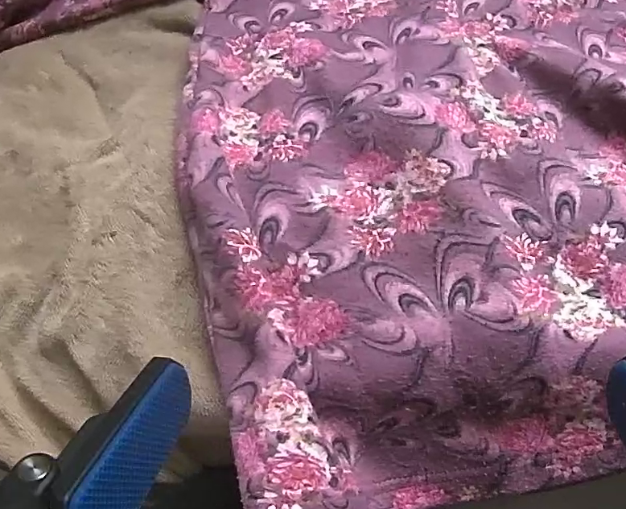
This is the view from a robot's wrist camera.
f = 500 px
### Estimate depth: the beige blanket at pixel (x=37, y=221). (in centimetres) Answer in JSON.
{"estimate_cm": 27.8}

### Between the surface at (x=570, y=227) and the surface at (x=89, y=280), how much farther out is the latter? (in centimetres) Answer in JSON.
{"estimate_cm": 4.1}

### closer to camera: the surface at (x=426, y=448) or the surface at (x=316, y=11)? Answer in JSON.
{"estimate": "surface at (x=426, y=448)"}

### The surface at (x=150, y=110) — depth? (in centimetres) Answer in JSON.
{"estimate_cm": 29.9}

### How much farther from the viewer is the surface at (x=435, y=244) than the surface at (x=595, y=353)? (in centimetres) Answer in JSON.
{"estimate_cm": 3.5}

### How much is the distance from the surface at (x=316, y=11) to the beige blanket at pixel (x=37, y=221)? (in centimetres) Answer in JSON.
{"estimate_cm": 23.3}

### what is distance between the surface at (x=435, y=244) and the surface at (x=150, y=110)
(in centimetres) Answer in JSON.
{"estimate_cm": 20.0}

